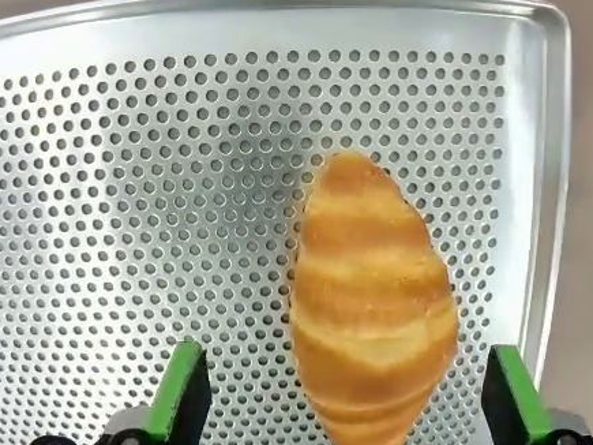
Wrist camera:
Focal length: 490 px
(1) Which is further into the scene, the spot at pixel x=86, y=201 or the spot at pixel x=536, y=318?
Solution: spot at pixel x=536, y=318
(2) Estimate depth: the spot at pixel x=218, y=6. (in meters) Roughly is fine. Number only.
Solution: 0.18
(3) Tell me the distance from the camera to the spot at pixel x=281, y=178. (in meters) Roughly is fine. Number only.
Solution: 0.20
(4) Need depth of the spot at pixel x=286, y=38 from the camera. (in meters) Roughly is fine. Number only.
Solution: 0.18
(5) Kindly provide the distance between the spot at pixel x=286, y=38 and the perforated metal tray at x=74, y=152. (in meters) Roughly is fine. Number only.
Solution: 0.10
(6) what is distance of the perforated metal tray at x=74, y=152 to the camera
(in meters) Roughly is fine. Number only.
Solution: 0.19
